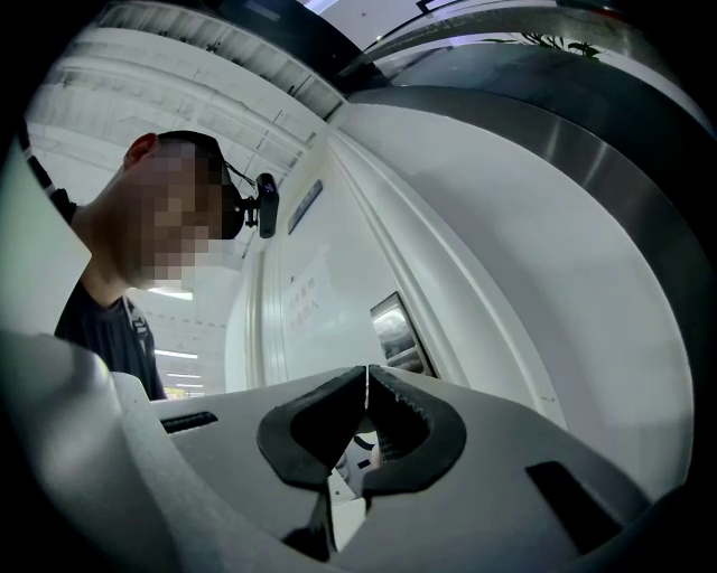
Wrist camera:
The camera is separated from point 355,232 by 41 centimetres.
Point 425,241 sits 22 centimetres from the camera.
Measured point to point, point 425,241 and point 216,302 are 204 centimetres apart.
